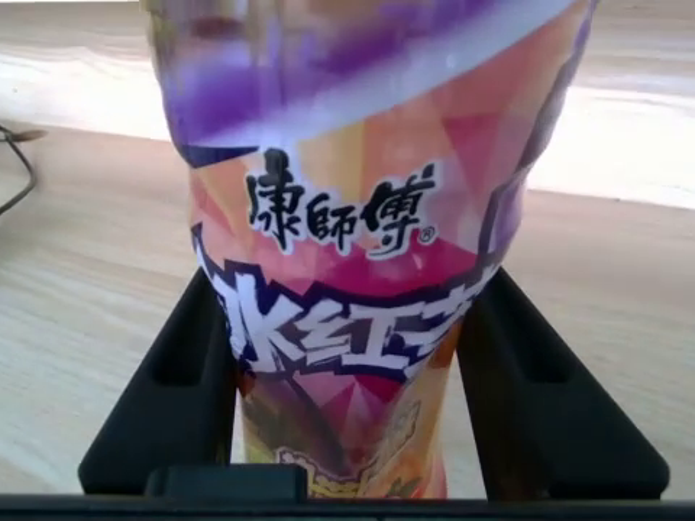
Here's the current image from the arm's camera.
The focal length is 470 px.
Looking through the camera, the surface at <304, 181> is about 6 cm away.
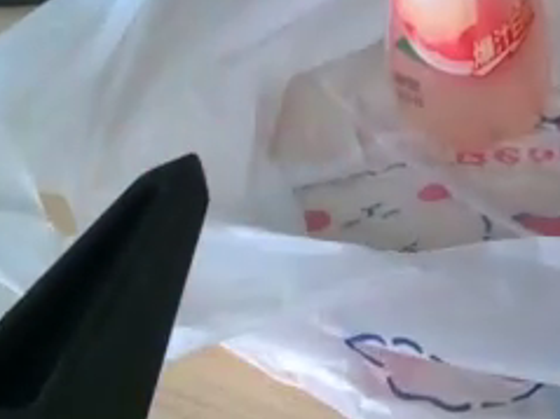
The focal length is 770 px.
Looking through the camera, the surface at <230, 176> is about 32 cm away.
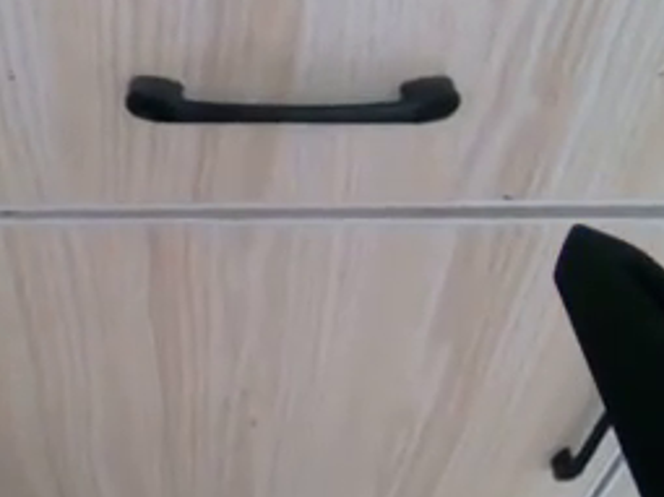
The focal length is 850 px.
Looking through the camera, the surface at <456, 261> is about 46 cm away.
